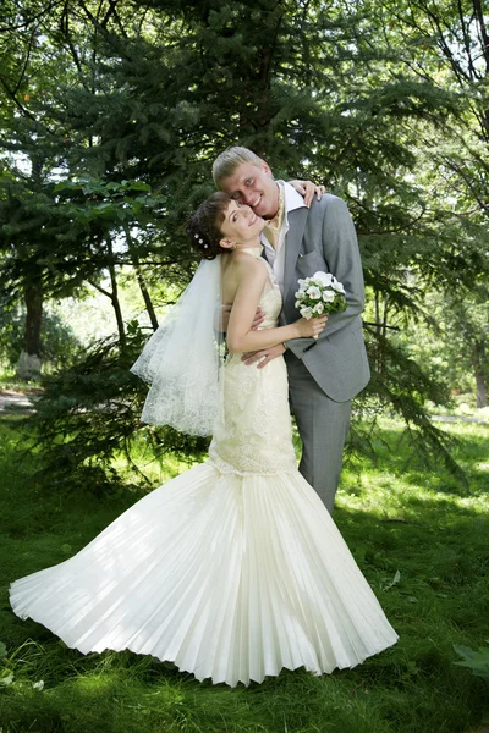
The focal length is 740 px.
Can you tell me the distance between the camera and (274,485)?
3182 millimetres

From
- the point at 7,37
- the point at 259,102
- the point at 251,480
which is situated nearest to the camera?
the point at 251,480

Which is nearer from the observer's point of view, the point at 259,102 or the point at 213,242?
the point at 213,242

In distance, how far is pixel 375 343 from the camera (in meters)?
5.68

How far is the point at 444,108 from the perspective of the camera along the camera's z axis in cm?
508

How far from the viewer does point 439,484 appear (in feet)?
24.0

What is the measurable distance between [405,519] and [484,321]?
17634 mm

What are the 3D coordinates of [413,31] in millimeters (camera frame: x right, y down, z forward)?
(2777, -5503, 12156)

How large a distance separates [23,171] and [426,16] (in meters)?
9.29

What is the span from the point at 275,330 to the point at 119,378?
81.8 inches

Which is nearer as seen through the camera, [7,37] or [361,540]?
[361,540]

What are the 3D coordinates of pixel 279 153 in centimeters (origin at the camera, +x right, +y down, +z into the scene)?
(24, -145, 505)

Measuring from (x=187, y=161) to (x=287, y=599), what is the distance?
3.18 m

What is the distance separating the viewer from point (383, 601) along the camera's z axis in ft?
12.4

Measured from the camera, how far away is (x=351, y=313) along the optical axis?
3322 millimetres

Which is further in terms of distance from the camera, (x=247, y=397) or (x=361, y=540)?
(x=361, y=540)

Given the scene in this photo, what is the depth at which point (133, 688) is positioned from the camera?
2.64 meters

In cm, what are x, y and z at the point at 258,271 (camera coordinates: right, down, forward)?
(6, -41, 318)

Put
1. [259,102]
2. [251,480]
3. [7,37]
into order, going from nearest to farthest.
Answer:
[251,480] < [259,102] < [7,37]

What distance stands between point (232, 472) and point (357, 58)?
10.7 feet

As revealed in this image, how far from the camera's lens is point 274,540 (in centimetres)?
304

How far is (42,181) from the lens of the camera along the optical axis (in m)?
4.84

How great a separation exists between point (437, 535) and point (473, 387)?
91.5ft
